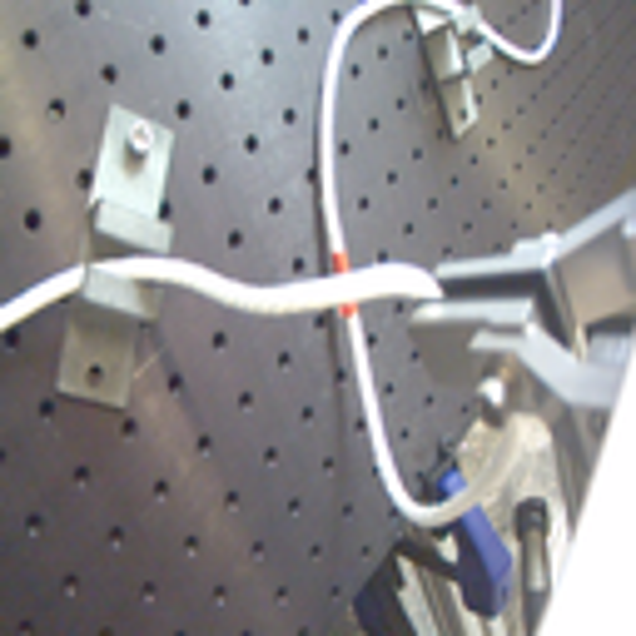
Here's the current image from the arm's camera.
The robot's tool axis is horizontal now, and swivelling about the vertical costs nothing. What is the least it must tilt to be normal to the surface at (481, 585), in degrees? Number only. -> 6
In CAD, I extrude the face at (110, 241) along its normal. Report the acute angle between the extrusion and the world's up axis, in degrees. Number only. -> 68
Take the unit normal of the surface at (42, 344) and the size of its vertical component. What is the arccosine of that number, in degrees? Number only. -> 0
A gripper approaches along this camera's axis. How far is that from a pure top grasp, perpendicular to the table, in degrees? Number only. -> 36
